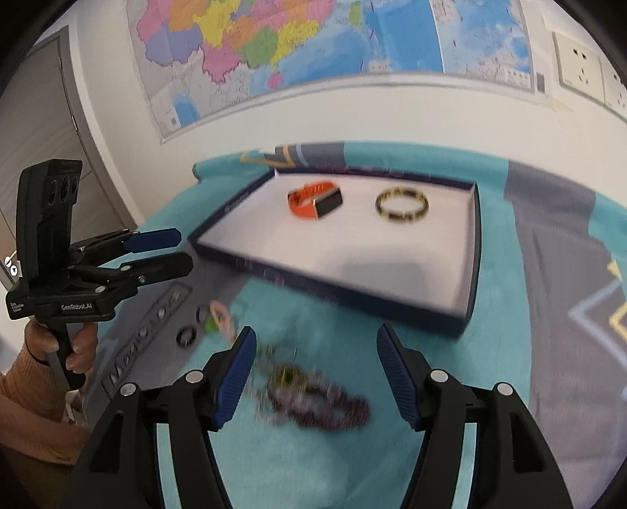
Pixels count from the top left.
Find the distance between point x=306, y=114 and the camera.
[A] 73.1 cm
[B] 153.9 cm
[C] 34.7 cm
[C] 34.7 cm
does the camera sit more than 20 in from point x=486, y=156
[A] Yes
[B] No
[B] No
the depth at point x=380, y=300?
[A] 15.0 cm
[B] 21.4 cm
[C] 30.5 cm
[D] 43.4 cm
[A] 15.0 cm
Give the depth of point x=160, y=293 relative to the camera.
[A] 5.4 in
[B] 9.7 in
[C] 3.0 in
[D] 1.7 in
[B] 9.7 in
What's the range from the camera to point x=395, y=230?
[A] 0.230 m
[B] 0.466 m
[A] 0.230 m
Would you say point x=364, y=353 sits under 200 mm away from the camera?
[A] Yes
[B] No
[A] Yes
